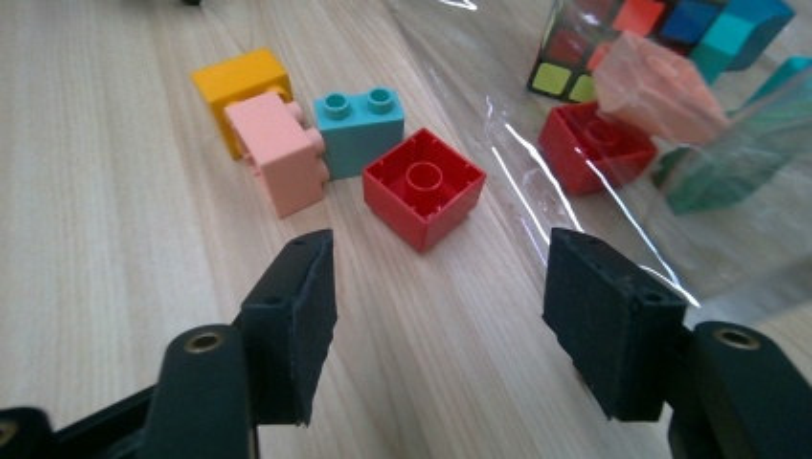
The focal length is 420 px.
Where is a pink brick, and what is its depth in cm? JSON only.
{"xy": [284, 152], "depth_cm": 13.6}
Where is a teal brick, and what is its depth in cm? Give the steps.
Location: (357, 125)
Edge pixels: (325, 138), (402, 122)
Size in pixels = √((402 - 325)² + (138 - 122)²) = 79 px
Actual size ≈ 2.9 cm
Depth = focal length · actual size / size in pixels = 420 · 2.9 / 79 = 15.4 cm
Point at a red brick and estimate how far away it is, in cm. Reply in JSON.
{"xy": [426, 188], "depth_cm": 15.7}
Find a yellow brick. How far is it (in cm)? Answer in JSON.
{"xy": [238, 87], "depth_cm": 15.2}
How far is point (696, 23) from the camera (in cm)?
15.8
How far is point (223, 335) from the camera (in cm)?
6.6
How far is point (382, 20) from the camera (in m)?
0.23
